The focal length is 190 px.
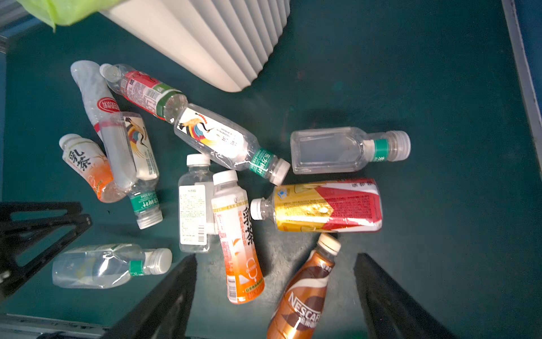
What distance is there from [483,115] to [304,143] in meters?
0.257

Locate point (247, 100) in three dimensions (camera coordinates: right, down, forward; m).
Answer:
(-0.048, -0.098, 0.359)

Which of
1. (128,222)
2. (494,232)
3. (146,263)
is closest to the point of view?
(494,232)

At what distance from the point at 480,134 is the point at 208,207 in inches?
16.58

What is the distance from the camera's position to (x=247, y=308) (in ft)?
1.099

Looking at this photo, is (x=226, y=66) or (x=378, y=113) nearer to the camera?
(x=226, y=66)

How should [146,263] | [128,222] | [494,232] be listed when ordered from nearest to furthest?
[494,232] → [146,263] → [128,222]

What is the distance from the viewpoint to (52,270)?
1.143 feet

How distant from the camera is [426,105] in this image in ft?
0.940

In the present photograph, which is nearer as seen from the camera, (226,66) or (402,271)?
(226,66)

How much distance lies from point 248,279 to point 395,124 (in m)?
0.316

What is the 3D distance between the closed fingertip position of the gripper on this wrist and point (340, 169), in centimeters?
19.6

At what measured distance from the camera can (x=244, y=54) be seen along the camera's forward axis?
0.872 ft

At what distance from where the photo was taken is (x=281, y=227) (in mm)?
272

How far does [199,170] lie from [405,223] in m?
0.340

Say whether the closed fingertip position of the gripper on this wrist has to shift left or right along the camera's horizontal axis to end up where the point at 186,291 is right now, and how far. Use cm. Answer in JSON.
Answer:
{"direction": "left", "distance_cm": 3.8}

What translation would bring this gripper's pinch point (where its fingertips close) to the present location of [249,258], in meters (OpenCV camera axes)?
(-0.035, 0.098, 0.201)

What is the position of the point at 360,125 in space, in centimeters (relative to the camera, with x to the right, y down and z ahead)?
(14.1, -4.7, 30.8)

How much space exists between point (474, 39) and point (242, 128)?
36.6 centimetres

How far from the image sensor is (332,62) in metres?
0.325

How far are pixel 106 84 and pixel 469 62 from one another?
661mm

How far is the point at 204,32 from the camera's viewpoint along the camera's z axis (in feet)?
0.640

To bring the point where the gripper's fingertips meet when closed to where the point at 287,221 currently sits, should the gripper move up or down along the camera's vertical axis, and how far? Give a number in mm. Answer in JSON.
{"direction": "down", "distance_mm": 35}

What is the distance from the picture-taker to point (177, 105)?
0.353 metres

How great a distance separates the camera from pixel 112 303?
408 millimetres

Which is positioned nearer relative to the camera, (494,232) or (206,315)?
(494,232)

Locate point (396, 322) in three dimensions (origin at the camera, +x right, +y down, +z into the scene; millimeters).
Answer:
(45, 57, 69)
